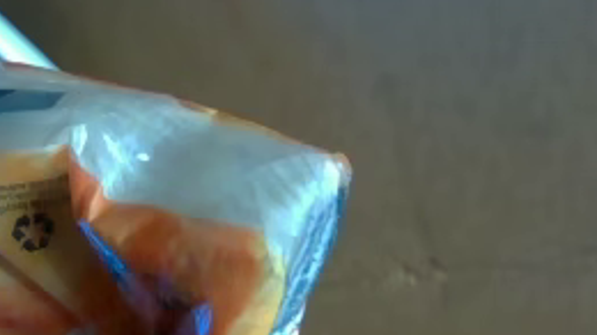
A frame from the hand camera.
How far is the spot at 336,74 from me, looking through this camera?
7.6 inches.

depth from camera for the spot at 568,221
8.1 inches.

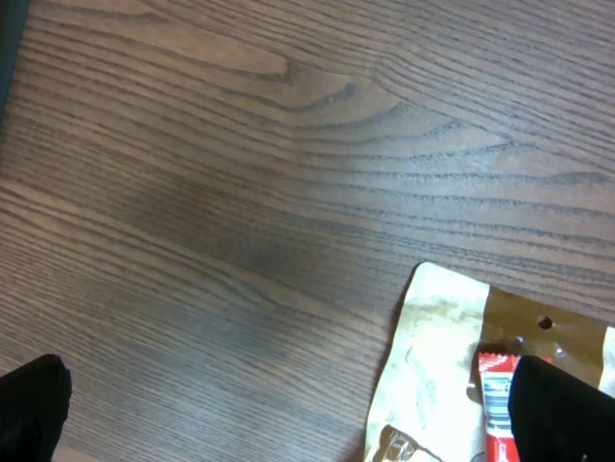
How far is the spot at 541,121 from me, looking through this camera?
9.4 inches.

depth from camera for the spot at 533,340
9.7 inches.

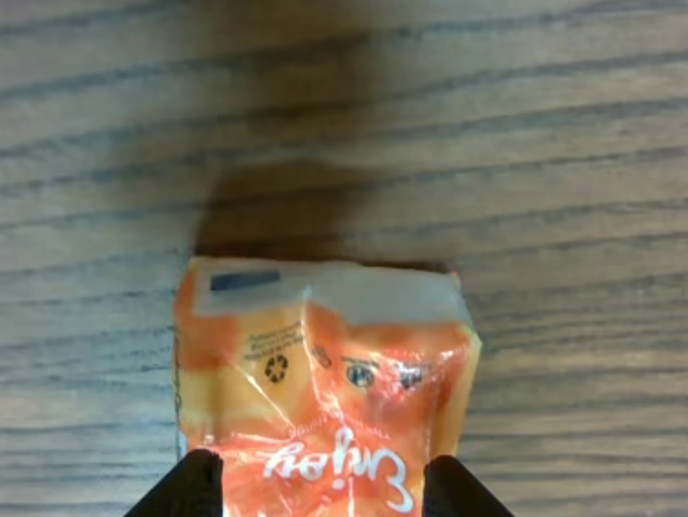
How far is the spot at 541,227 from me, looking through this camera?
4.7 inches.

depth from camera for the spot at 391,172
4.4 inches.

